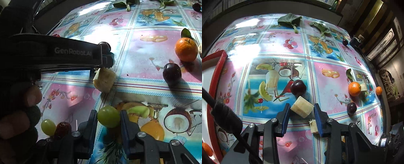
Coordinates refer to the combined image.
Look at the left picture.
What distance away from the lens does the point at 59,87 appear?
0.207 metres

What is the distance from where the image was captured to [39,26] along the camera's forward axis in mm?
1660

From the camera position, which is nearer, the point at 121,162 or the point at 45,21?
the point at 121,162

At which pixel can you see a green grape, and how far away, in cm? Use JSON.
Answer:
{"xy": [108, 116], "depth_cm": 11.1}

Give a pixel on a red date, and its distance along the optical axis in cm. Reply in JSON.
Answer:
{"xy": [62, 128], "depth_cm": 13.0}

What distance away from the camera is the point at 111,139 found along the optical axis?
0.116 m

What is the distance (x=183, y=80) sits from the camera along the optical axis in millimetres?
119

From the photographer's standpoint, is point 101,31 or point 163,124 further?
point 101,31

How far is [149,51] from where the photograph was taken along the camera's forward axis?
17.1cm

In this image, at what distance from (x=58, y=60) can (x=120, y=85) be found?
0.103m

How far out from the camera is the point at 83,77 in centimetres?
19.6

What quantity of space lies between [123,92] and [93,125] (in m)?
0.073

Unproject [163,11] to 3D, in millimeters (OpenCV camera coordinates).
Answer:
(176, -207, 239)

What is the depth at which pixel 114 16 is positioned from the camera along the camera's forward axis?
31.2cm

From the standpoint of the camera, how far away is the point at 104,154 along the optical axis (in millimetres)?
108

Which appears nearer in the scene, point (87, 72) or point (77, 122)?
point (77, 122)

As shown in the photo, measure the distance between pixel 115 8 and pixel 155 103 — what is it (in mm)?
403

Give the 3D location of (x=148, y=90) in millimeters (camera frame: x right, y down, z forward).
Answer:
(61, 11, 133)

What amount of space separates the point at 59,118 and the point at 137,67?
0.480 feet
